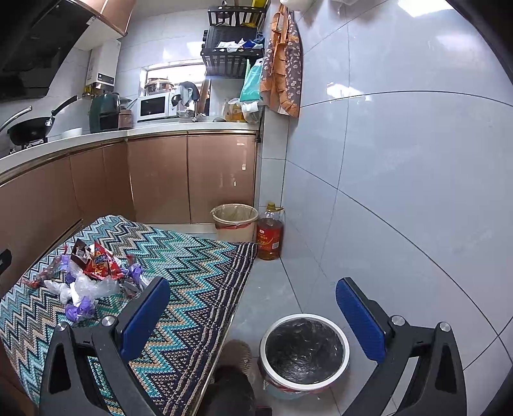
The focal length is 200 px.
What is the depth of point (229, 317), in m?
0.30
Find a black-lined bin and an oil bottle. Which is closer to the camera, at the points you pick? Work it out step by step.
Black-lined bin: pixel (304, 352), depth ≈ 53.3 cm
Oil bottle: pixel (270, 234), depth ≈ 114.2 cm
Comparison: 53.3 < 114.2
Closer: black-lined bin
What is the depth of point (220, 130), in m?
1.13
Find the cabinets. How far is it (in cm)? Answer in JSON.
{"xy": [192, 176], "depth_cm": 124.9}
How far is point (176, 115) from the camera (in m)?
1.46
